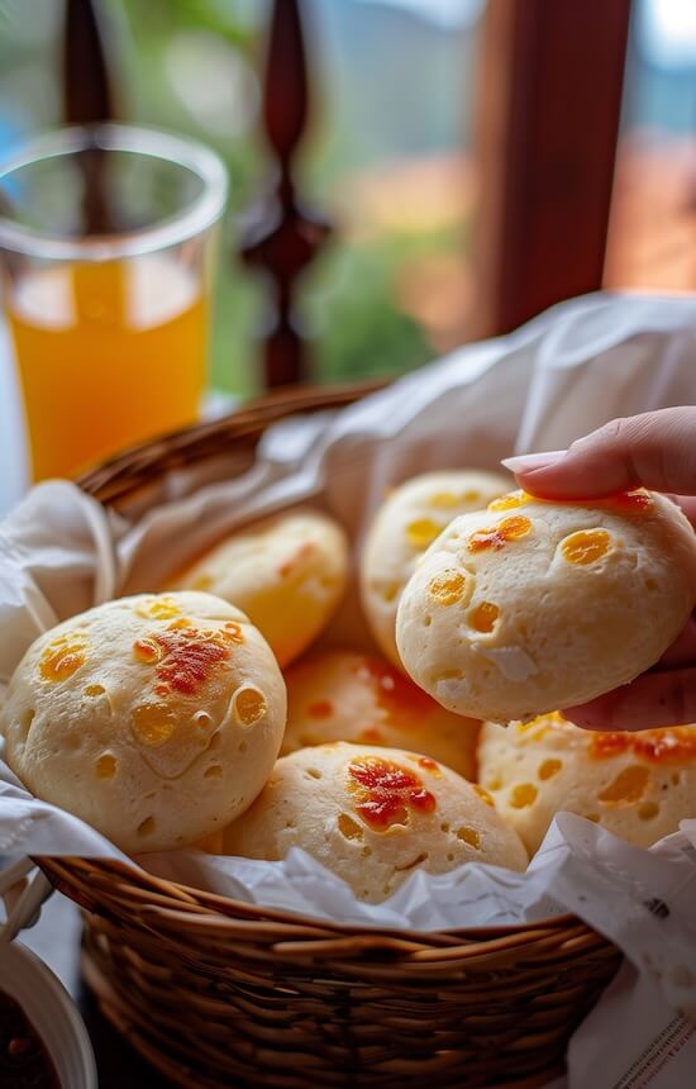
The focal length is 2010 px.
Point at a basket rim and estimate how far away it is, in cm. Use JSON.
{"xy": [285, 913], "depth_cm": 42.1}
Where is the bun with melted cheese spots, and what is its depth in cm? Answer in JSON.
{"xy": [372, 818], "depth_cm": 45.0}
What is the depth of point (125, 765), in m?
0.444
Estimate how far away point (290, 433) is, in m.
0.596
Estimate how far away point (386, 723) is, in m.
0.511
